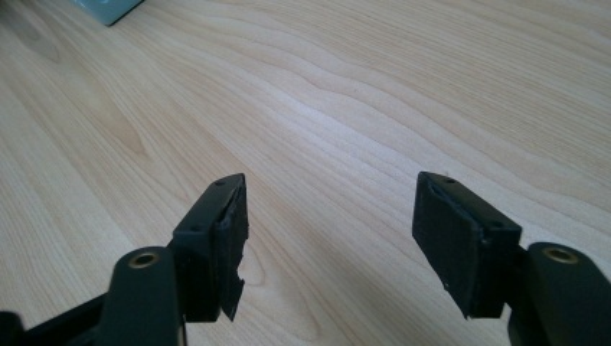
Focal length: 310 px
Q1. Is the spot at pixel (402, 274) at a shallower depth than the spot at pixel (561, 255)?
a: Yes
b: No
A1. b

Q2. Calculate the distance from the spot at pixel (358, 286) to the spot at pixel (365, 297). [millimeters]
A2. 6 millimeters

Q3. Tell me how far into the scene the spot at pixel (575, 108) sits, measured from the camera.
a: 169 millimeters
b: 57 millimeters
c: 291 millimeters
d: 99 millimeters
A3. a

